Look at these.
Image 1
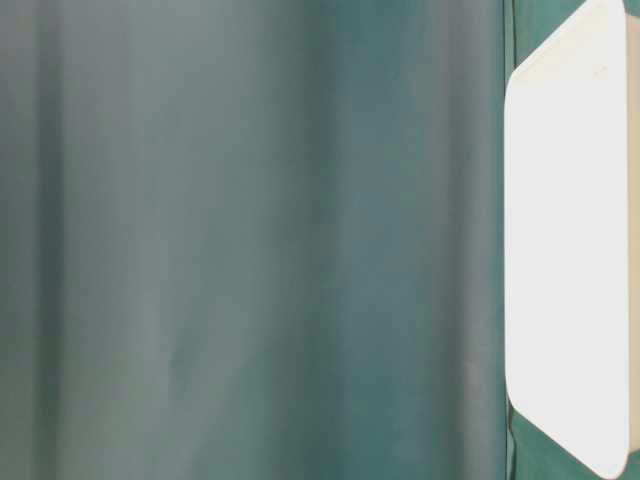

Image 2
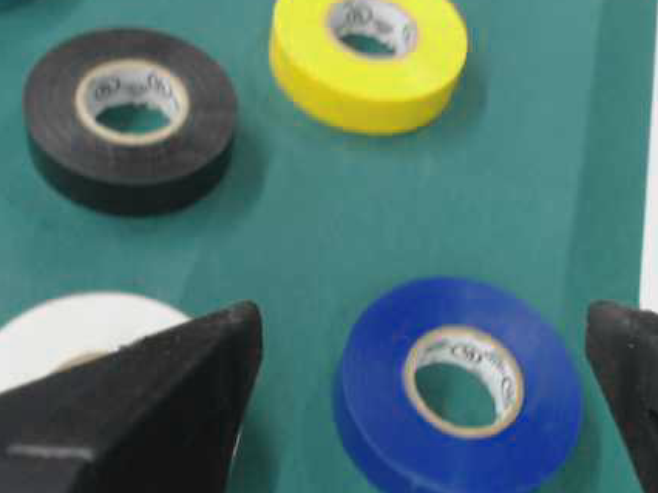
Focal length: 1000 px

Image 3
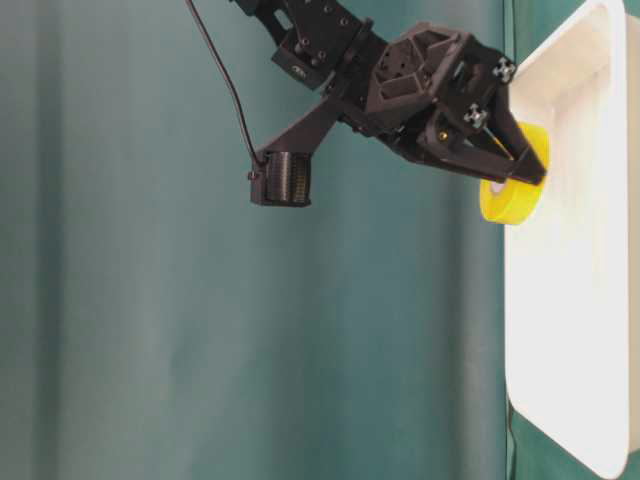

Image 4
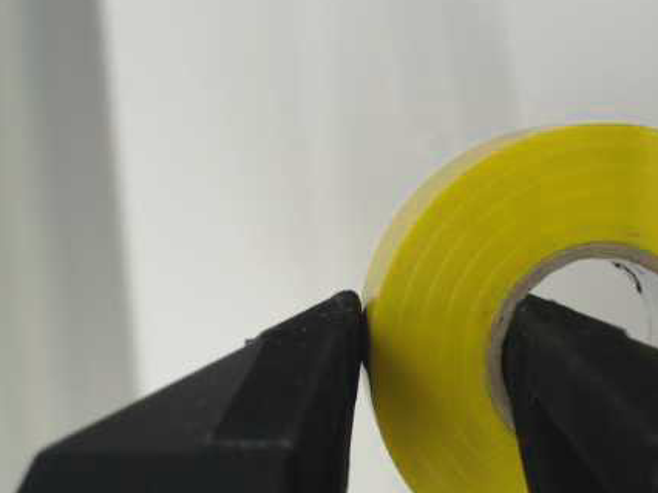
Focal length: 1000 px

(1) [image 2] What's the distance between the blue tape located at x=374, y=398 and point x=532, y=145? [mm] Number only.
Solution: 142
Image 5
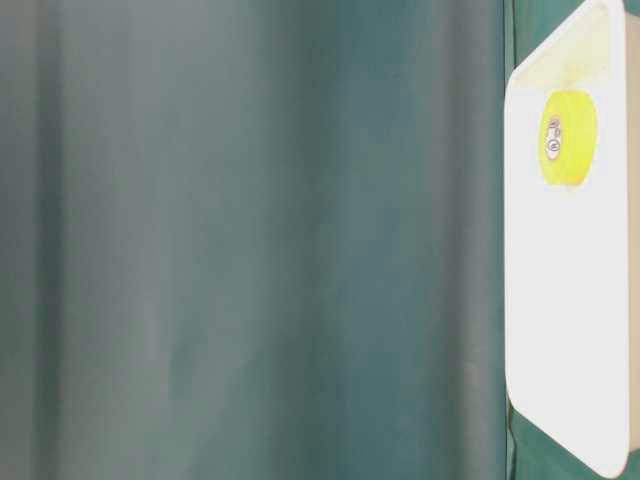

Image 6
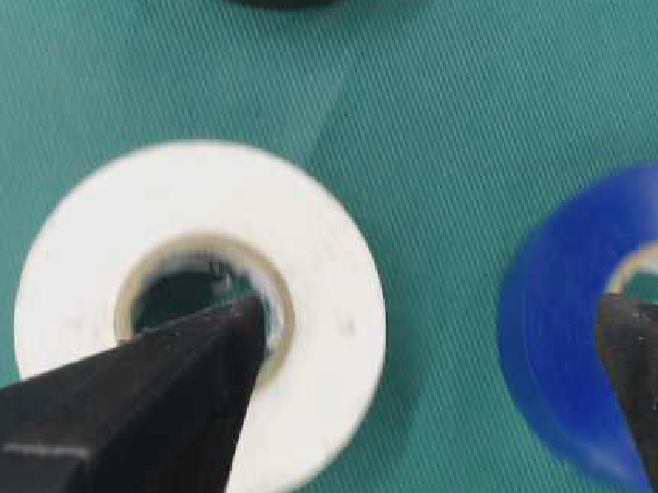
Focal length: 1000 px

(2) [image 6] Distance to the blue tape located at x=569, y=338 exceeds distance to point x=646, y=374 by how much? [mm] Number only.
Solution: 86
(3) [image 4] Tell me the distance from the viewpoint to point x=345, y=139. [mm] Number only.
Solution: 233
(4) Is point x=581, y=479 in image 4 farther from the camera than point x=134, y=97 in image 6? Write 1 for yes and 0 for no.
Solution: 0
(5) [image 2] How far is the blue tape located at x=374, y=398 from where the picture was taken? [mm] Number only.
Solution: 290
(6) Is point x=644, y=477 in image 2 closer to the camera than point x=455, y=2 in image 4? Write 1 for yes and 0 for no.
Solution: 1
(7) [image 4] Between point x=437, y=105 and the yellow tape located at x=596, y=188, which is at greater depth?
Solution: point x=437, y=105
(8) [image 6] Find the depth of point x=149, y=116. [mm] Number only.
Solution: 236
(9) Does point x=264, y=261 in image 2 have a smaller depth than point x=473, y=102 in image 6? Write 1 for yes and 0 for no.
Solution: 0
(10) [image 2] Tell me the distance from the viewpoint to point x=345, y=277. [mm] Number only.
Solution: 335
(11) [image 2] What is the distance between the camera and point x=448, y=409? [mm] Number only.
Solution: 313
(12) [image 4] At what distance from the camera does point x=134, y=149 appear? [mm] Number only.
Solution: 226
